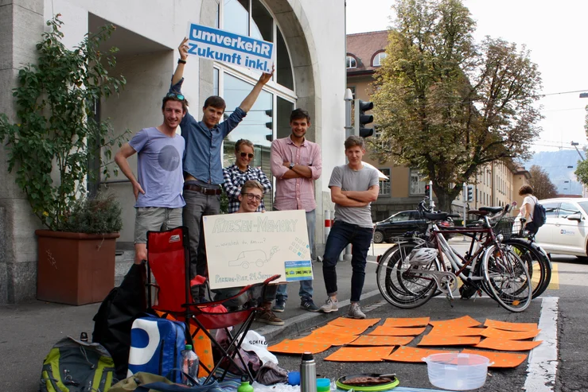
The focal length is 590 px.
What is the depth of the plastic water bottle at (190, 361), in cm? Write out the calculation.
Endpoints: (191, 344), (190, 380)
Real size ≈ 22.8 cm
Apparent size = sqrt((191 - 190)^2 + (380 - 344)^2) = 36 px
Distance = focal length * real size / apparent size = 590 * 22.8 / 36 = 373.7 cm
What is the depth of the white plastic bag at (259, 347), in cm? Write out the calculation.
Endpoints: (243, 339), (278, 362)
Real size ≈ 31.9 cm
Apparent size = sqrt((278 - 243)^2 + (362 - 339)^2) = 42 px
Distance = focal length * real size / apparent size = 590 * 31.9 / 42 = 448.1 cm
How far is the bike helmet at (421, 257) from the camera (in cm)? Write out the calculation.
Endpoints: (408, 256), (437, 256)
Real size ≈ 34.6 cm
Apparent size = 437 - 408 = 29 px
Distance = focal length * real size / apparent size = 590 * 34.6 / 29 = 703.9 cm
